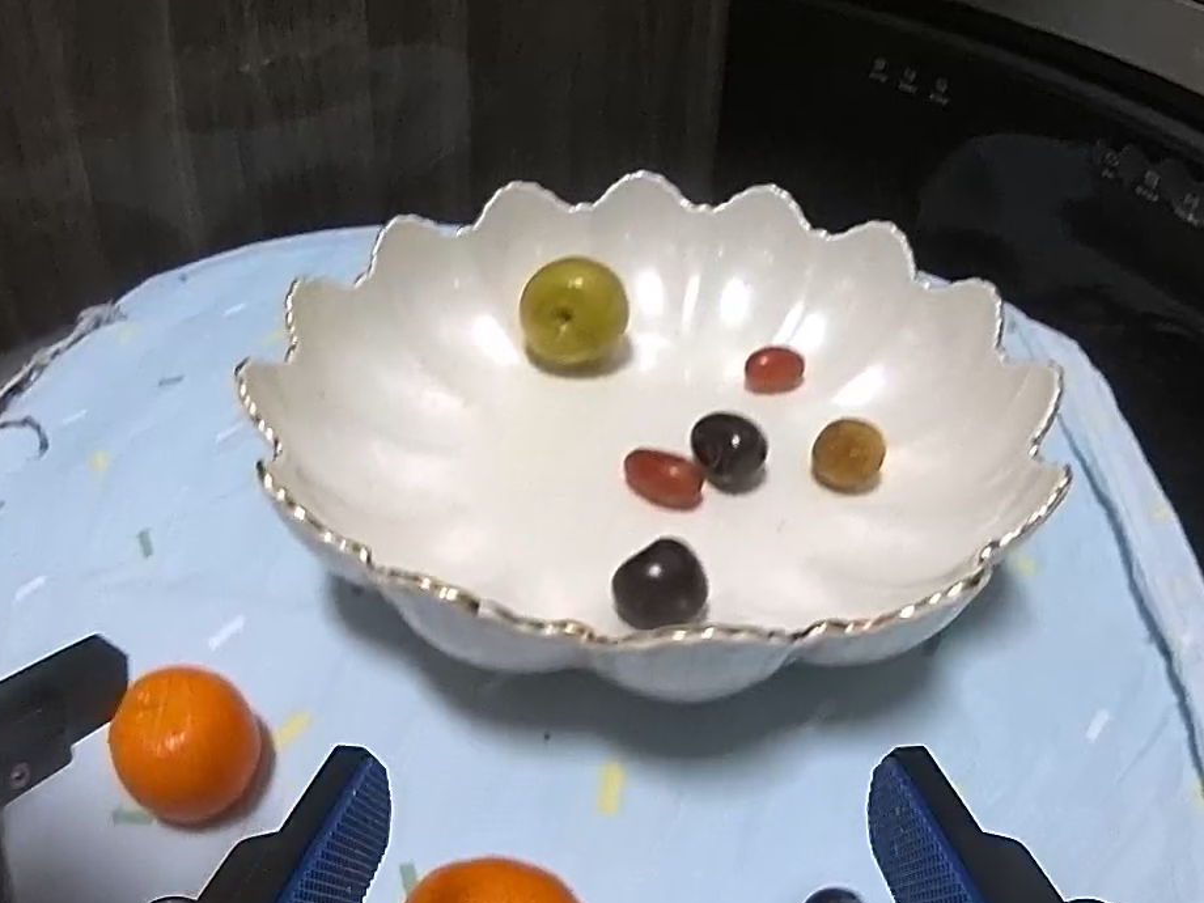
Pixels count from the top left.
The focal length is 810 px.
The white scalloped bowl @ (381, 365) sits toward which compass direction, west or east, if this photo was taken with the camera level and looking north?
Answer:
west
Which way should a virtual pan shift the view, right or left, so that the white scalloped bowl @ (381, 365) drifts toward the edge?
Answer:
right
